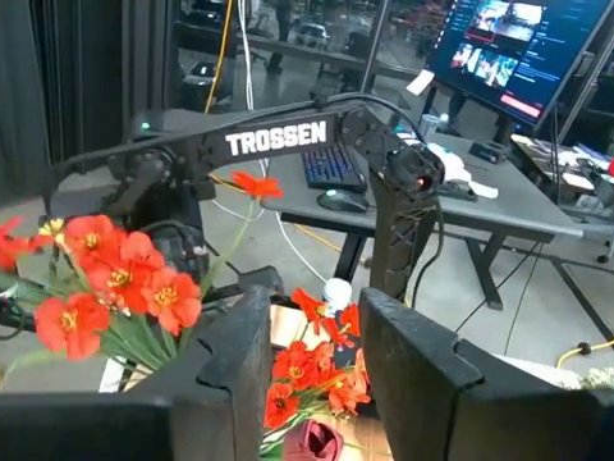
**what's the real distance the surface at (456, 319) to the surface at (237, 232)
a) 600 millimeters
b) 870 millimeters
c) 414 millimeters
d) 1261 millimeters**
d)

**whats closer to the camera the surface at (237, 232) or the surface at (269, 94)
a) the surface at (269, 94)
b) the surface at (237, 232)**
b)

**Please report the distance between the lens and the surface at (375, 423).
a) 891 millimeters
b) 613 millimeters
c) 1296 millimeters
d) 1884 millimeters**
b)

